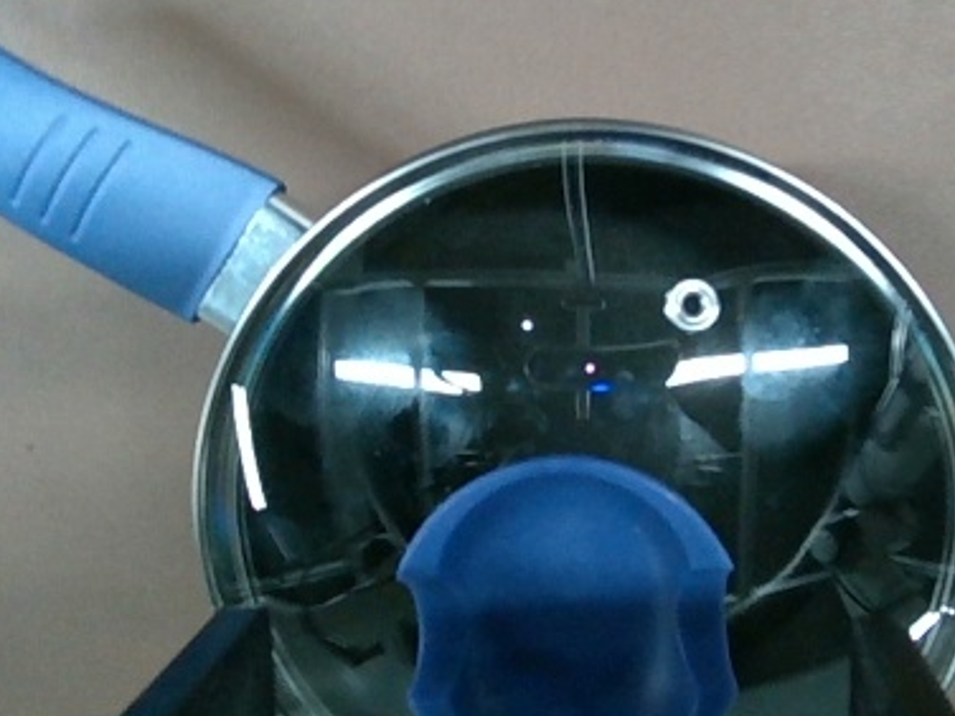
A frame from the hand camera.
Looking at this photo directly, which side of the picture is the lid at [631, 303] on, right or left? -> right
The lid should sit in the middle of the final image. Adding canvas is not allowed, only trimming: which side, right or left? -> left
